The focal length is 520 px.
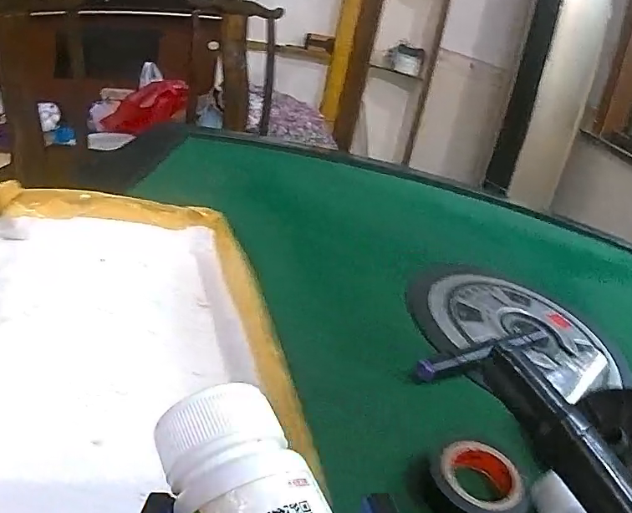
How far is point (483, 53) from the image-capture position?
7.090 ft

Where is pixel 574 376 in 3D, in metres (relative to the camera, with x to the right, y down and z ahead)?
(0.192, 0.078, 0.339)

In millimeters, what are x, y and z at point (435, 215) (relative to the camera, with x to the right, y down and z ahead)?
(147, -54, 629)

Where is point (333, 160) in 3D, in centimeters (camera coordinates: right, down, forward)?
(2.7, -14.1, 74.7)

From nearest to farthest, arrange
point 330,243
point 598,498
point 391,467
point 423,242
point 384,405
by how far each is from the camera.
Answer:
1. point 598,498
2. point 391,467
3. point 384,405
4. point 330,243
5. point 423,242

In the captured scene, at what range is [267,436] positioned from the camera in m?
0.11

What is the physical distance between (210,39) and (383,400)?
1868mm

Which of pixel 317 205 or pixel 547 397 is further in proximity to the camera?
pixel 317 205

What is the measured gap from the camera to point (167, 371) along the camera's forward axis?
0.26 metres

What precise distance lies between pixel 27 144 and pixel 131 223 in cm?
86.4

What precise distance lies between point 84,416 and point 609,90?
88.65 inches

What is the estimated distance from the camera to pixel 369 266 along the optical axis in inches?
17.81

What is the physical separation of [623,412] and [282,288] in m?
0.25

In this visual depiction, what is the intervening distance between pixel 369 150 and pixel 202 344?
83.47 inches

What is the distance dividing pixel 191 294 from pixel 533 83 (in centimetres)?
188.0

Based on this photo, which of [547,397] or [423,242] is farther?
[423,242]

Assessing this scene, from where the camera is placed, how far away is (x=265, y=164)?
0.67m

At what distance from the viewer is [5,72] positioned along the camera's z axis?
903 millimetres

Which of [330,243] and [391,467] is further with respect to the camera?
[330,243]

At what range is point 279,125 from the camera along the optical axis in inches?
77.53

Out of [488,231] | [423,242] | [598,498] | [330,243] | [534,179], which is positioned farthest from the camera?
[534,179]

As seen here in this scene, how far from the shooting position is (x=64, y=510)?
0.17 metres

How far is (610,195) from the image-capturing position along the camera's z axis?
1.79 meters
